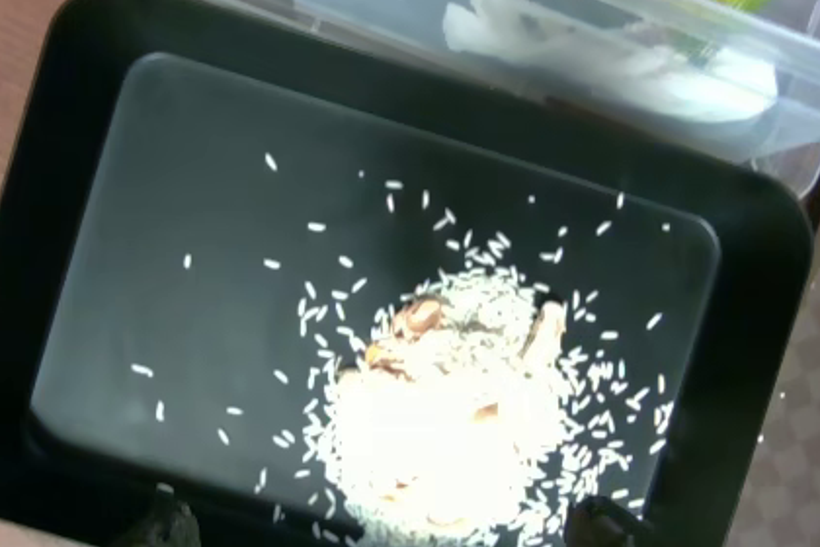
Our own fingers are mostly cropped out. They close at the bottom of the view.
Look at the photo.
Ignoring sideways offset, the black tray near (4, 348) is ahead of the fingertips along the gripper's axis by 0.130 m.
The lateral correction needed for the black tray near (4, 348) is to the left.
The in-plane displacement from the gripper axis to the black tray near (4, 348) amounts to 0.136 m to the left and 0.043 m down.
